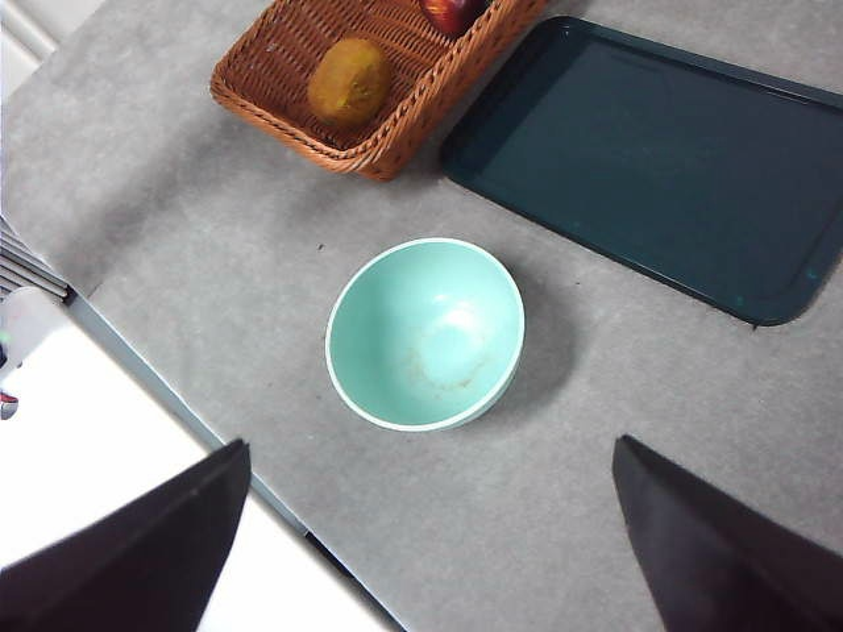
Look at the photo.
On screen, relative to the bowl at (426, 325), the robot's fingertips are lower.
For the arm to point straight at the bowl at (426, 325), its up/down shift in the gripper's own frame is 8 cm down.
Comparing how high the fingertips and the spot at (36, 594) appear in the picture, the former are higher.
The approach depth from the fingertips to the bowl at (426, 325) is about 27 cm.
